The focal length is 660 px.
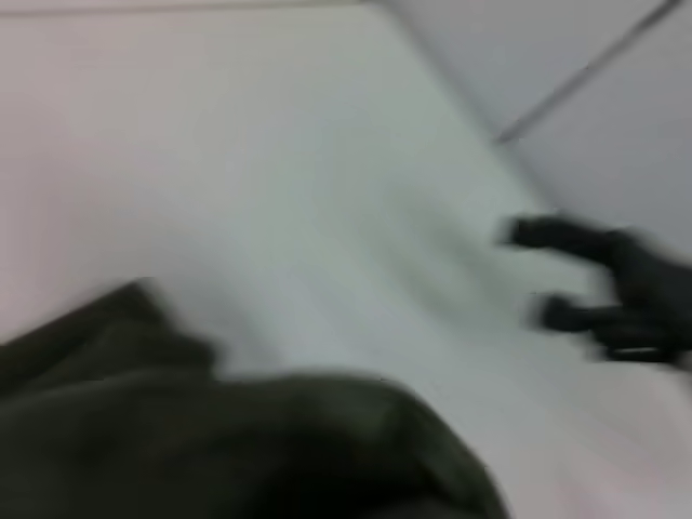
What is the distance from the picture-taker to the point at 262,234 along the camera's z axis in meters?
0.38

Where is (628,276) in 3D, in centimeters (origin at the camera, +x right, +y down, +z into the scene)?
(15.7, 0.7, 36.1)

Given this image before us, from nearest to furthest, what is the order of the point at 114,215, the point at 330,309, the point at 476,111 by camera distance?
the point at 114,215 → the point at 330,309 → the point at 476,111

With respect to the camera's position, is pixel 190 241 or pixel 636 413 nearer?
pixel 190 241

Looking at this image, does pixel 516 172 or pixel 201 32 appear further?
pixel 516 172

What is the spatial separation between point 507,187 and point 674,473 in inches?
10.97

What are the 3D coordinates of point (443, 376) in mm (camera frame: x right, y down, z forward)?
(66, 71, 417)

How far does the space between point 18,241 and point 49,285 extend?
2.3cm

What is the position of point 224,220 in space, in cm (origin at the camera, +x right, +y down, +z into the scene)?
(-6.4, -2.5, 36.9)

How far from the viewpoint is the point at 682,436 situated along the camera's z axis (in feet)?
1.89

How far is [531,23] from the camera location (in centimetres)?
58.5

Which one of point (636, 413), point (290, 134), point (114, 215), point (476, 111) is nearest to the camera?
point (114, 215)

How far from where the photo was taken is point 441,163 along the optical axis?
566 mm

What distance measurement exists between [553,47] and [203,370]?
44.4cm

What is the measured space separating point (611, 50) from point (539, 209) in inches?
6.01

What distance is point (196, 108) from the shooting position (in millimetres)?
404

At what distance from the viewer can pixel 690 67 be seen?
53.5cm

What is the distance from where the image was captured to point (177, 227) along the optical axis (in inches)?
13.60

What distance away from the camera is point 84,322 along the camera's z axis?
28.1 centimetres

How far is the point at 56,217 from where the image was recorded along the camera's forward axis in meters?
0.30

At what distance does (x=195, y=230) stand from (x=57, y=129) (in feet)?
0.27

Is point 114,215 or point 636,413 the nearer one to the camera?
point 114,215

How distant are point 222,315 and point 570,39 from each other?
0.42 m
